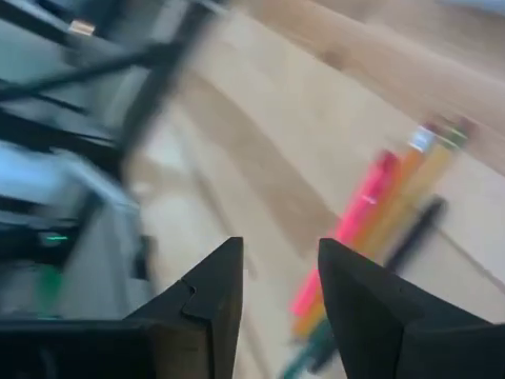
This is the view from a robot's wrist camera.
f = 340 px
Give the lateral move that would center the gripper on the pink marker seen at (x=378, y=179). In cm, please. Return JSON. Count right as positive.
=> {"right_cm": 7.9}
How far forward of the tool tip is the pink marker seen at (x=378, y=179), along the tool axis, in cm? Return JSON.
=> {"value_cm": 12.8}
